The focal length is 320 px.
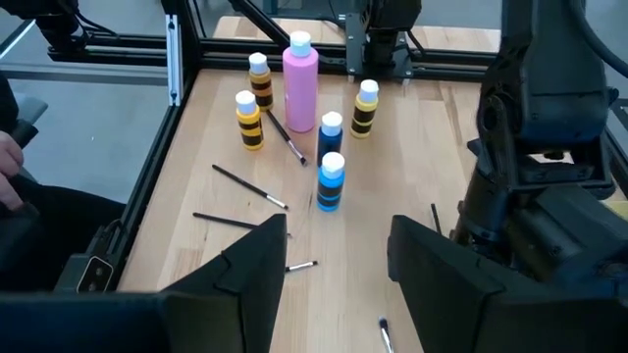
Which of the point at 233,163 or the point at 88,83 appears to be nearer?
the point at 233,163

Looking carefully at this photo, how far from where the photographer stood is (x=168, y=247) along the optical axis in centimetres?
42.1

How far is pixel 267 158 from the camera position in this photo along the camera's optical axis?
1.665 ft

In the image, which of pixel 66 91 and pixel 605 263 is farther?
pixel 66 91

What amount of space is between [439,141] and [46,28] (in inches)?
28.62

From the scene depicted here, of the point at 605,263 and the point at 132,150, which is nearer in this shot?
the point at 605,263

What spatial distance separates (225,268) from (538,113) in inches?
9.76

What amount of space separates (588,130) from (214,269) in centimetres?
27.7

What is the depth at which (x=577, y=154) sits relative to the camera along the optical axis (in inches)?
9.75

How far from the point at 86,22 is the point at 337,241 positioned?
649 millimetres

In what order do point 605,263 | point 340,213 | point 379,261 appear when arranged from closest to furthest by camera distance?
1. point 605,263
2. point 379,261
3. point 340,213

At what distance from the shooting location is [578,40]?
0.223 meters

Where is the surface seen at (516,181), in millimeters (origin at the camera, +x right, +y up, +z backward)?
(156, -6, -241)

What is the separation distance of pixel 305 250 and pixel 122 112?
1.682m

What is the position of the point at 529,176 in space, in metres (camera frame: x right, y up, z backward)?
(0.165, -0.002, -0.241)

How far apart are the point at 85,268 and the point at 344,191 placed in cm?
33.3

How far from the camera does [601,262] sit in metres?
0.204

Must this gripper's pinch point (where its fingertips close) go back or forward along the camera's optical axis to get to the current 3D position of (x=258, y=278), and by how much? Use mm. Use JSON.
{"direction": "back", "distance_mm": 40}

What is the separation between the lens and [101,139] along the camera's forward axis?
5.222 ft

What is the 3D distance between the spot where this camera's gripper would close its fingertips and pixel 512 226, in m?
0.207

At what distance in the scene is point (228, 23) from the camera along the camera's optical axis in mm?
717

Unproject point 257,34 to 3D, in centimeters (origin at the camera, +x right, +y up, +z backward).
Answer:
(-12.0, 30.5, -69.5)

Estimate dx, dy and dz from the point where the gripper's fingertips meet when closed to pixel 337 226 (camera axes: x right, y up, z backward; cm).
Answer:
(2.3, -5.5, -33.5)

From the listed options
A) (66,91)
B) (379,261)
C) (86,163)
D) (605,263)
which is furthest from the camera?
(66,91)

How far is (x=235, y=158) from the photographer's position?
0.506 meters

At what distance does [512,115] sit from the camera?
0.788ft

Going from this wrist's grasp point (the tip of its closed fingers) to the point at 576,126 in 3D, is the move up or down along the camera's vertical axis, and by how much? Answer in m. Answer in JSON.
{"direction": "up", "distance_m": 0.053}
